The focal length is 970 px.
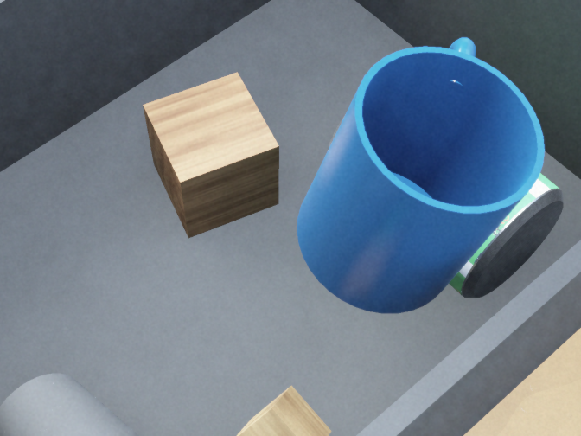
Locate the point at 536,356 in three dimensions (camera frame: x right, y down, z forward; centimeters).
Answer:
(12.2, 6.9, 48.4)

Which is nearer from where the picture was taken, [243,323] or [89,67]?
[243,323]

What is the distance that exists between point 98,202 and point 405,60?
0.23m

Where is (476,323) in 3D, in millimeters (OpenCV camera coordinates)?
(100, 57, 522)

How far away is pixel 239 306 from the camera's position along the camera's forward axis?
526 millimetres

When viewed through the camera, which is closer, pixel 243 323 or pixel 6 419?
pixel 6 419

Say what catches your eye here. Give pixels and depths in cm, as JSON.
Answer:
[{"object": "mug", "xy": [436, 151], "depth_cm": 46.1}, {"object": "cube", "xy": [213, 154], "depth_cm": 51.1}]

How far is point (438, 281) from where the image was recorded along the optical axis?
16.90 inches

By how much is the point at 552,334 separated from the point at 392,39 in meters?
0.24

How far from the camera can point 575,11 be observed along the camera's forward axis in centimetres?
49.8

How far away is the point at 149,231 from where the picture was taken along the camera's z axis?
551 mm

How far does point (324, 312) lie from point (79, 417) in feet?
0.50

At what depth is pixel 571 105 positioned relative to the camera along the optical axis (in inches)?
21.34

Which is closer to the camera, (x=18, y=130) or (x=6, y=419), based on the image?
(x=6, y=419)

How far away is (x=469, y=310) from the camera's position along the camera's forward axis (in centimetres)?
52.7

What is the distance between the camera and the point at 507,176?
1.374ft

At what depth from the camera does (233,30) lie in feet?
2.08

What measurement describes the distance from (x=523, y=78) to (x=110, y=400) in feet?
0.96
